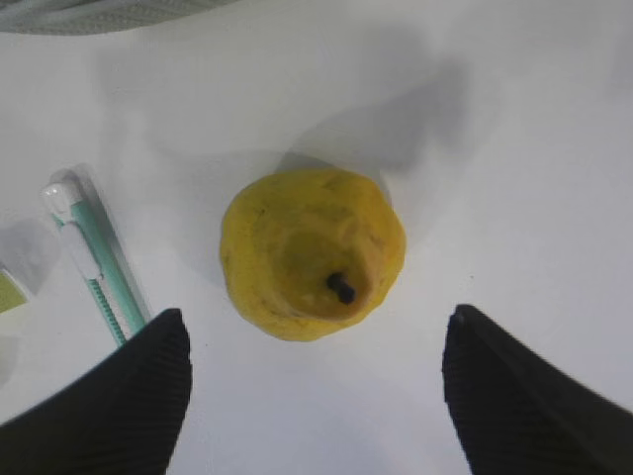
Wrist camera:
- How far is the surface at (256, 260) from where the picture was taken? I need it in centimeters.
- Approximately 16.6 centimeters.
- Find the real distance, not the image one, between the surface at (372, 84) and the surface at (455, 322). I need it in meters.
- Approximately 0.129 meters.
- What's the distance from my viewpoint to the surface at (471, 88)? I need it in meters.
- Approximately 0.205 meters.
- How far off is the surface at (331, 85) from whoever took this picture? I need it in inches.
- Approximately 8.4 inches.
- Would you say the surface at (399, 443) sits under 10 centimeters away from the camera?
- Nope.
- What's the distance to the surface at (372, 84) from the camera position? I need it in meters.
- Approximately 0.210 meters.
